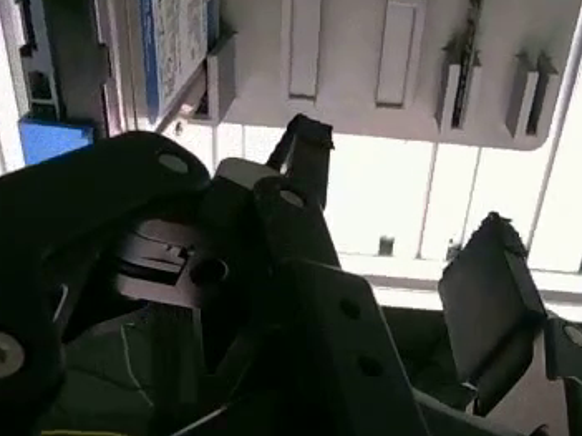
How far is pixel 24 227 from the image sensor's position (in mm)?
81

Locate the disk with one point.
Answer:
(169, 2)

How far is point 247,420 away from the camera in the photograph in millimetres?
77

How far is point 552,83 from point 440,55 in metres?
0.054

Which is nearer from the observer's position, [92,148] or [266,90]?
[92,148]

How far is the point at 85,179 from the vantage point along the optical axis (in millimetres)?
94

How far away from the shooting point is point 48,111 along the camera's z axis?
189 millimetres

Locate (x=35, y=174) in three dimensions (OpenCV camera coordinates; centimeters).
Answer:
(-3.4, -0.6, 9.2)

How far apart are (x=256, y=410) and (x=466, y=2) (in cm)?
26.6

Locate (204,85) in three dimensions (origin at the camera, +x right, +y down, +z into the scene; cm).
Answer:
(-3.8, -5.9, 29.9)

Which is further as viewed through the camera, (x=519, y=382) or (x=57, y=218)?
(x=519, y=382)

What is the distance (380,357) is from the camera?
81 millimetres

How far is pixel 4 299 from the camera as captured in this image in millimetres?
71

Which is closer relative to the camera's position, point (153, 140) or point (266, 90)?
point (153, 140)

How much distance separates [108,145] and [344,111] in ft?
0.773

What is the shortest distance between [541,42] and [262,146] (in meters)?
0.151

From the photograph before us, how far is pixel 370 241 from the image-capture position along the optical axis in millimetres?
380

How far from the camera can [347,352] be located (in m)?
0.079
